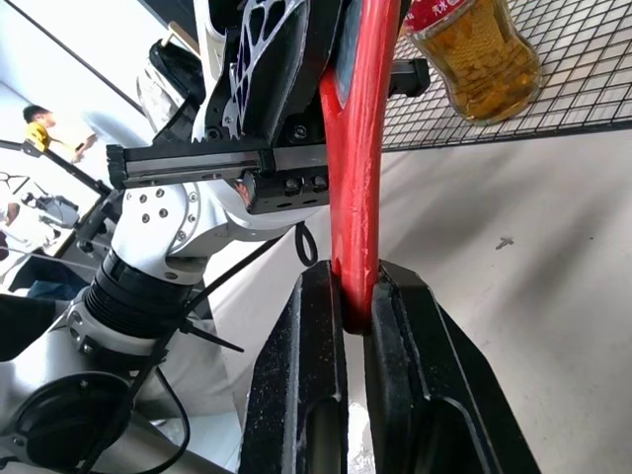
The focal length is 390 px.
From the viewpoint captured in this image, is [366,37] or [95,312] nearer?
[366,37]

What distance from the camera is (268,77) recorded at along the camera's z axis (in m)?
0.10

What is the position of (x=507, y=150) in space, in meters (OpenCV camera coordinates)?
(0.109, -0.047, 0.213)

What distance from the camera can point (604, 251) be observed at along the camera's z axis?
0.481ft

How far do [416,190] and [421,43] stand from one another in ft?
0.28

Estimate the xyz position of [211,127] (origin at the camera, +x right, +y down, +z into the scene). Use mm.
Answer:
(-38, -41, 147)

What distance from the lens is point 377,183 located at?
0.07m

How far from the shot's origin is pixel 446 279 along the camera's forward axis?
0.630ft

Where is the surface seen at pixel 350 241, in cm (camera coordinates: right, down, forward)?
(0.8, 0.1, 7.7)

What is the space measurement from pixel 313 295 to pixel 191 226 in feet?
0.51

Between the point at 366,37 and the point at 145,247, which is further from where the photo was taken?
the point at 145,247

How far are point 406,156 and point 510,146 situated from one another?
0.08 metres

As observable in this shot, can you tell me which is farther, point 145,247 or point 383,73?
point 145,247

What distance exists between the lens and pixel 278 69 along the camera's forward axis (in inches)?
3.79

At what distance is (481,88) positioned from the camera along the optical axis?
0.710 feet

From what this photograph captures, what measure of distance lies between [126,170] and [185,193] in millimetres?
100

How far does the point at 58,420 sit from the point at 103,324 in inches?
2.25

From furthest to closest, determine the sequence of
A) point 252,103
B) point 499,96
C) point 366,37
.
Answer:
point 499,96 > point 252,103 > point 366,37

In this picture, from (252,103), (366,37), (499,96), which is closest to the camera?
(366,37)

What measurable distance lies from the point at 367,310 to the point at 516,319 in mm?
107

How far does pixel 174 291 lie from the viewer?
0.778 feet

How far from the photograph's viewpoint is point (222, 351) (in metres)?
0.30

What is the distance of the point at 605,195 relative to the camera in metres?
0.16
